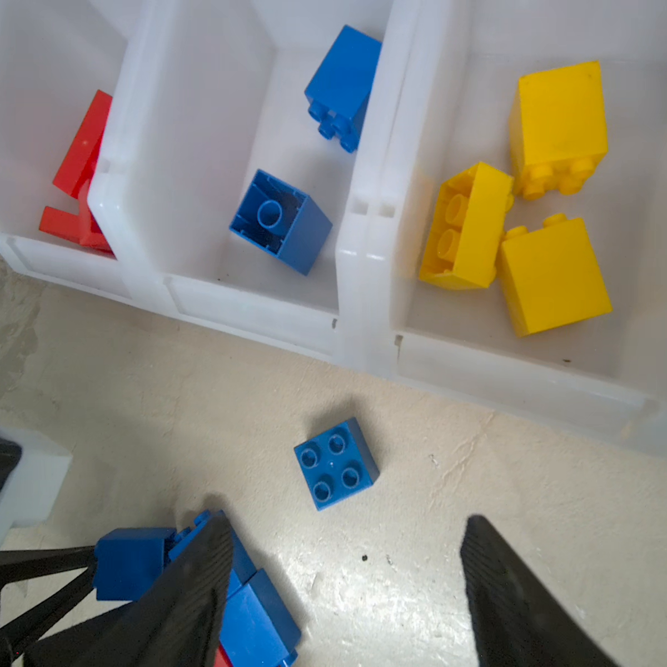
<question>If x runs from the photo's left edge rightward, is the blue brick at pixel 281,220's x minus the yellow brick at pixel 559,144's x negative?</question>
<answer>yes</answer>
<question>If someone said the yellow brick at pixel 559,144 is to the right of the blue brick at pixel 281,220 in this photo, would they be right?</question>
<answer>yes</answer>
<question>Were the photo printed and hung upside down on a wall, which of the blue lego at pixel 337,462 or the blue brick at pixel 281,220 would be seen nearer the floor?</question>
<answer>the blue brick</answer>
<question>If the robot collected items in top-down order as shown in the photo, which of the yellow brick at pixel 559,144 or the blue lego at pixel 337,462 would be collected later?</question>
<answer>the blue lego</answer>
